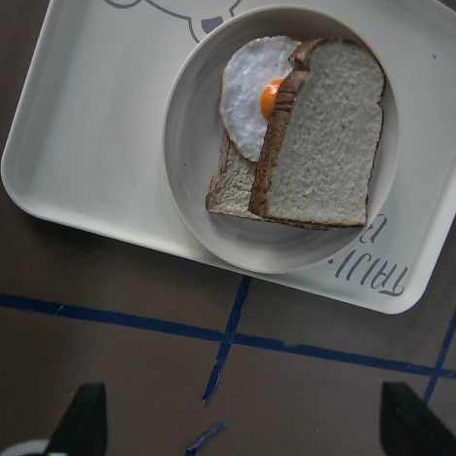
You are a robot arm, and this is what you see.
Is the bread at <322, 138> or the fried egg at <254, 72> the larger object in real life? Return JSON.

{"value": "bread"}

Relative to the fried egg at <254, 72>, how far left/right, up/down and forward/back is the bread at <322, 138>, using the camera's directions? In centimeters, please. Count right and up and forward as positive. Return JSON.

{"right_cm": 4.4, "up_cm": -4.9, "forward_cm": -1.1}

